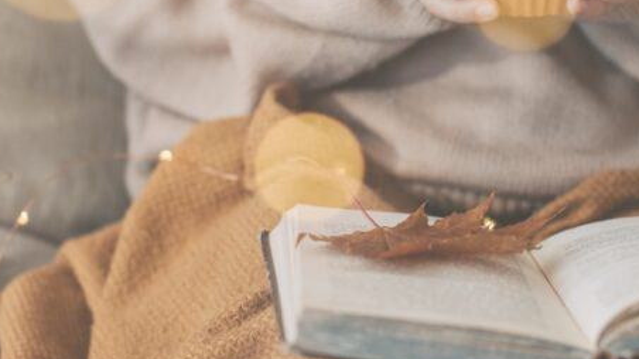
The brown maple leaf @ column 443, row 235 from the open book @ column 561, row 298, distance (m)? No need to be exact. Tell me briefly.
Just about 0.06 meters.
The surface at column 337, row 55 from the surface at column 464, row 175, distance (m)? No need to be exact. Tell me briefly.
Just about 0.10 meters.
The surface at column 461, row 331 from the surface at column 142, row 301, distance (m)? No need to be exact. Tell me briefly.
Just about 0.26 meters.
Compare the depth of the open book and the surface at column 464, row 175. Which is farther? Tell me briefly.
The surface at column 464, row 175 is farther.
What is the distance between the camera and the brown maple leaf @ column 443, row 235 (m)? No need to be exact. Tell me briefly.
It's about 0.76 meters away.
please estimate depth for the surface at column 142, row 301
Report lengths in m. No need to be exact. Tell me briefly.
The camera is 0.88 meters from the surface at column 142, row 301.
